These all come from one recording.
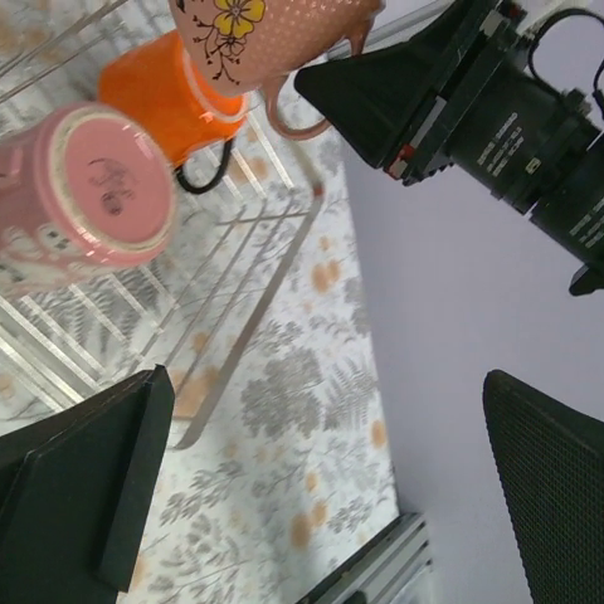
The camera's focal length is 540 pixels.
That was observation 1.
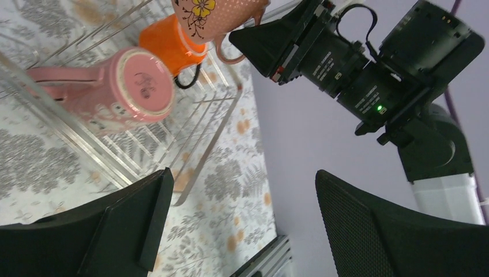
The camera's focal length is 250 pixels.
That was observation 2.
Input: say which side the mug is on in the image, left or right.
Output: Left
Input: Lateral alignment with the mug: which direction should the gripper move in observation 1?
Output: Left
